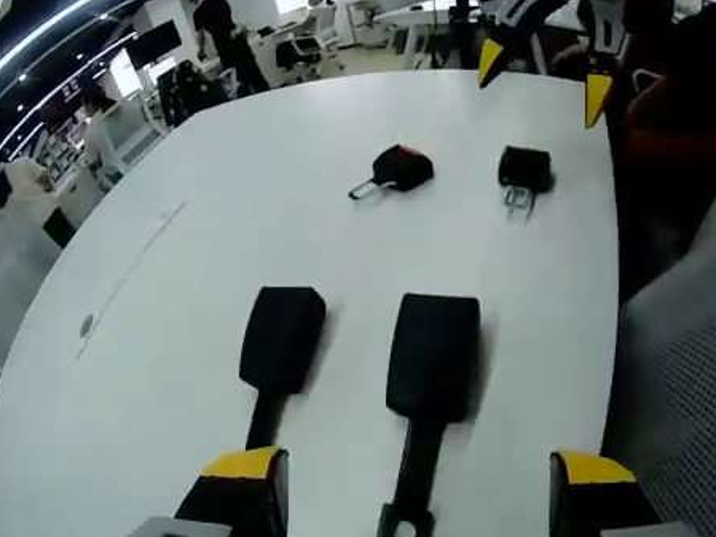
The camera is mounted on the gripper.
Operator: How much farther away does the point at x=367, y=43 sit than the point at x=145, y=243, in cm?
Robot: From the camera, the point at x=367, y=43 is more distant than the point at x=145, y=243 by 299.7 centimeters.
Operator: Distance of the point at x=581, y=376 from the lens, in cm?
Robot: The image puts the point at x=581, y=376 at a depth of 16.7 centimeters.
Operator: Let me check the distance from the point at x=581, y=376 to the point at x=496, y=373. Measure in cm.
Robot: Going straight from the point at x=581, y=376 to the point at x=496, y=373 covers 5.6 centimeters.
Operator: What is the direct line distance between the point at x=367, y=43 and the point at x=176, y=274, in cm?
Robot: As the crow flies, the point at x=367, y=43 to the point at x=176, y=274 is 410.7 centimeters.
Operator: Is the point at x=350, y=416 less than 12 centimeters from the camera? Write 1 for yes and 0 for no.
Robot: 0
